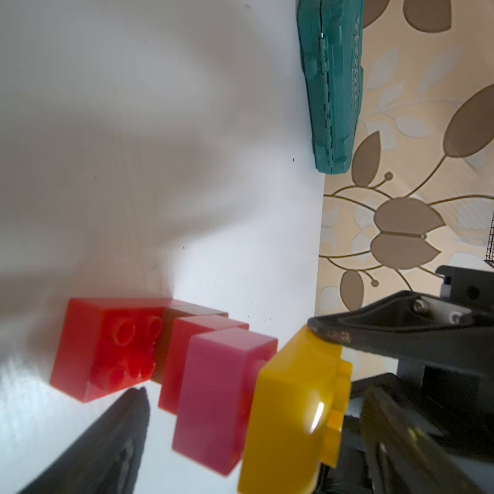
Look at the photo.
What do the fingertips have to move, sideways, up/down and forward/back, to reach the pink brick at 227,355 in mm? Answer in a sentence.
To touch the pink brick at 227,355, the robot must shift its gripper 9 mm left, 17 mm up and 3 mm forward.
The teal plastic case at 329,19 — how far ahead of the fingertips along the approach axis in mm? Answer in a sentence.
The approach-axis offset between the TCP and the teal plastic case at 329,19 is 299 mm.
Is the target, the teal plastic case at 329,19, left or right of where the fingers are? Answer in a sentence.
Aligning the TCP with the teal plastic case at 329,19 requires a shift to the right.
wrist cam: the teal plastic case at 329,19 above or below the jaws' center line, how far
(Unit: mm) Answer in a sentence.
The up/down offset of the teal plastic case at 329,19 from the tool axis, in the tool frame, is 157 mm up.
